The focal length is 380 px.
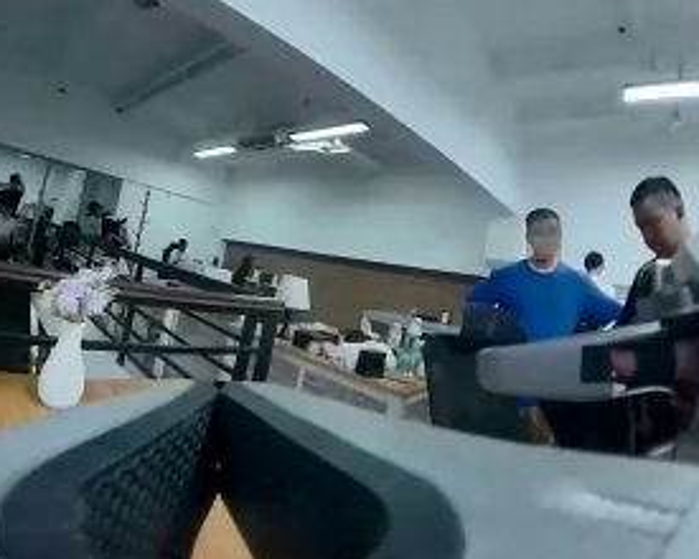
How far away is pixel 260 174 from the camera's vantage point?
641.8 cm

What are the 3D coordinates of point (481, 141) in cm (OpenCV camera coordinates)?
(124.3, -119.6, 344.1)

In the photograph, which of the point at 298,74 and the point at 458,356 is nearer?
the point at 458,356

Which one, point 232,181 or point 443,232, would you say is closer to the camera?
point 443,232

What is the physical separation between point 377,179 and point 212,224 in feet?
9.456

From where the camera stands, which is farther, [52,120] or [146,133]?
[146,133]

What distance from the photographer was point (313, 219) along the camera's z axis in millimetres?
6005

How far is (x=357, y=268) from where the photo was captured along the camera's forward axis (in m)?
5.686

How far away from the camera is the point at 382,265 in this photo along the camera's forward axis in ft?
18.108

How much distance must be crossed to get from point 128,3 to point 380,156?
12.635 feet

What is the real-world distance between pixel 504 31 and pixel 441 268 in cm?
283.8

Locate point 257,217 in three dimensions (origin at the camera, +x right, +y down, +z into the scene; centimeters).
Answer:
(-152.8, -104.4, 639.0)

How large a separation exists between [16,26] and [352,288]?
5.808m

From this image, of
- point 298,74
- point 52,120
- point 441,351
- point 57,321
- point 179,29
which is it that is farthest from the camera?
point 52,120

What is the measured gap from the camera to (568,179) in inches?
169.22

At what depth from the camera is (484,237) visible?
4.890 metres

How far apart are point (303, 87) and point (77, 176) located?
142.89 inches

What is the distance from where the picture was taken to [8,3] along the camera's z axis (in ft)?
7.842

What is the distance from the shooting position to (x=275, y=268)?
629.6 centimetres

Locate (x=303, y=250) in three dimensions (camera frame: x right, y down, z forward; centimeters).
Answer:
(-69.7, -44.5, 603.5)

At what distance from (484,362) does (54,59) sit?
239.65 inches

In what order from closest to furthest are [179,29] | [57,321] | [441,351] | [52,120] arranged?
1. [57,321]
2. [441,351]
3. [179,29]
4. [52,120]

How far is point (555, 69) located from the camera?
3332 millimetres
